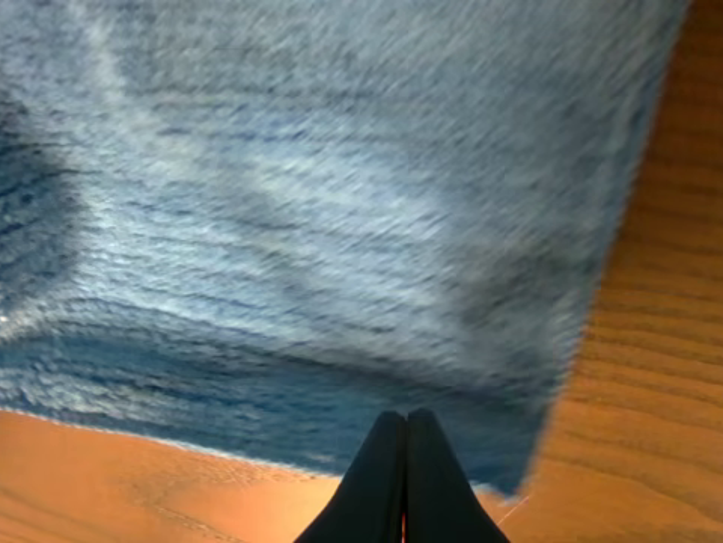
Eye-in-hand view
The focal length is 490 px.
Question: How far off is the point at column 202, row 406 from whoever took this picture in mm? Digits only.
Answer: 139

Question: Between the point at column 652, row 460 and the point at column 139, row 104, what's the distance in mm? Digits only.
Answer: 144

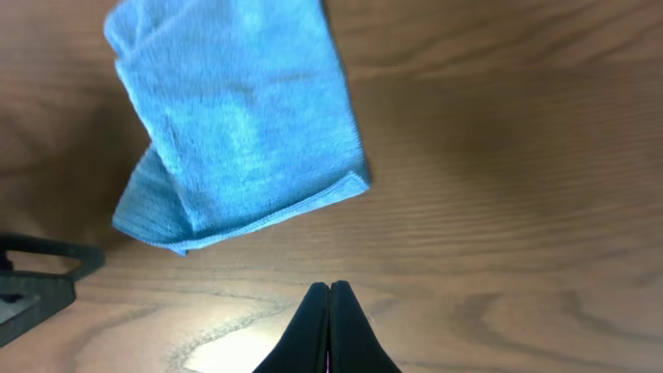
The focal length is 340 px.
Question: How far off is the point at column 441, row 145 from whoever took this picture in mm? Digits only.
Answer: 276

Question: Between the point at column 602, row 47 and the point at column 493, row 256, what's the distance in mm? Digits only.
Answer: 197

